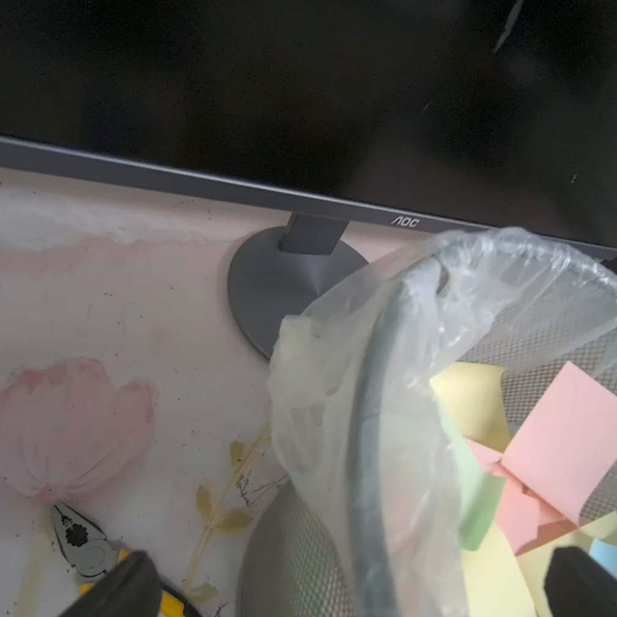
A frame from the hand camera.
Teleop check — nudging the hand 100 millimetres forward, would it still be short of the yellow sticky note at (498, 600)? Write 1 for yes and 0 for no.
0
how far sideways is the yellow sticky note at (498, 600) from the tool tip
Right by 7 centimetres
